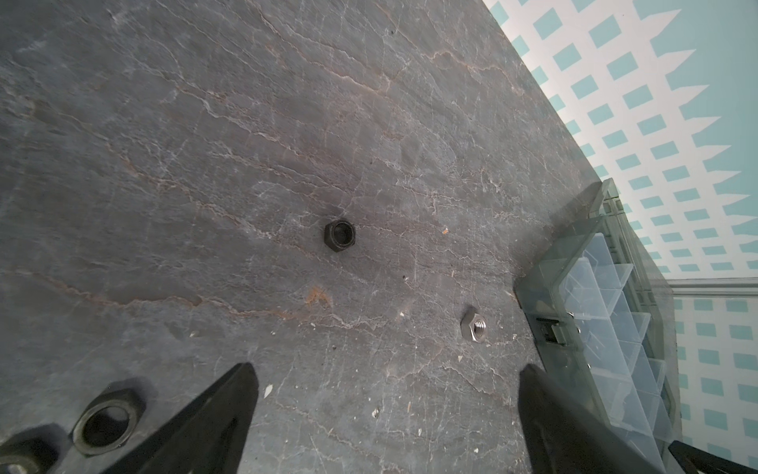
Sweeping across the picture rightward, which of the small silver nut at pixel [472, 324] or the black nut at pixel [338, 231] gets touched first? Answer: the black nut
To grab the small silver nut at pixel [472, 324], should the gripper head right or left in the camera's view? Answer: right
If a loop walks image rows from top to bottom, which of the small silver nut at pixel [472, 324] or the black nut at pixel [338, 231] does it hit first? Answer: the black nut
